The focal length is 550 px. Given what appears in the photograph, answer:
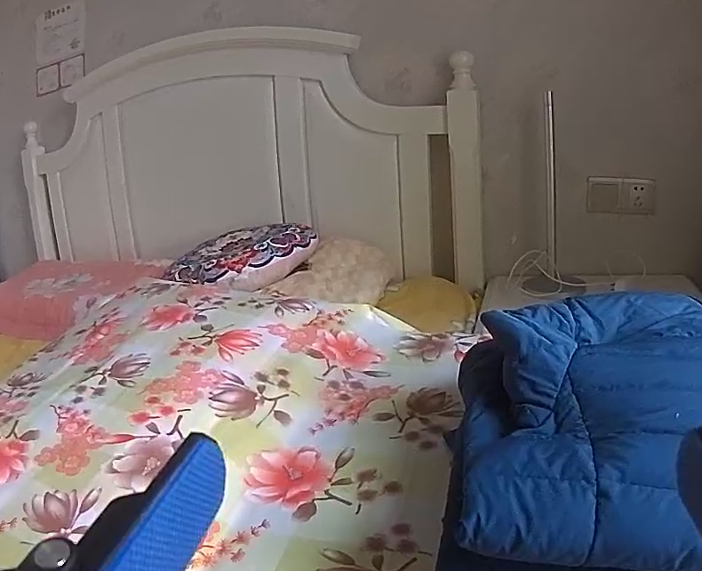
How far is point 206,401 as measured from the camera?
19.89 inches

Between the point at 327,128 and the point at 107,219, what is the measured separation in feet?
2.727

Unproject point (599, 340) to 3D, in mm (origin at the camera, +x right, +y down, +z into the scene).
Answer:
(209, 47, 431)

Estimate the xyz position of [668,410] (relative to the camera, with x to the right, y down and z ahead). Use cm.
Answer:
(19.2, 7.9, 29.0)

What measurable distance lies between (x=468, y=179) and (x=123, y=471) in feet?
3.523

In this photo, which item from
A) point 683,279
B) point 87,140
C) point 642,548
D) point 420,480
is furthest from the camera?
point 87,140

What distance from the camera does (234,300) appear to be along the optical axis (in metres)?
0.720

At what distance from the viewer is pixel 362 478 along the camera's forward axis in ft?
1.458

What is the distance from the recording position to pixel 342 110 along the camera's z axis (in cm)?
133.9

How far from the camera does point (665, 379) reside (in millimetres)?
325

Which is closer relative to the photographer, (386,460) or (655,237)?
(386,460)

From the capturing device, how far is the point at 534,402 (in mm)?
351

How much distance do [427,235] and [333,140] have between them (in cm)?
34.0

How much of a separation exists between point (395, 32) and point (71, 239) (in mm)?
1292

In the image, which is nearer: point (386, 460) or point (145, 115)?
point (386, 460)

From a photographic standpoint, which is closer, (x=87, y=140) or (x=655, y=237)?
(x=655, y=237)

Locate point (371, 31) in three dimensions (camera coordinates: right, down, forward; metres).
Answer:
(0.034, -0.642, 1.293)

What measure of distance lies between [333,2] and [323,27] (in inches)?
2.84

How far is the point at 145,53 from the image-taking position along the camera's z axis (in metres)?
1.451

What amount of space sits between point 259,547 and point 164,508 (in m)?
0.319

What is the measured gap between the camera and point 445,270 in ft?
4.550

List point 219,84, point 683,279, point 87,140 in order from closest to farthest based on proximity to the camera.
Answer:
point 683,279 < point 219,84 < point 87,140

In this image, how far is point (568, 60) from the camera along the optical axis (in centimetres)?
116.3
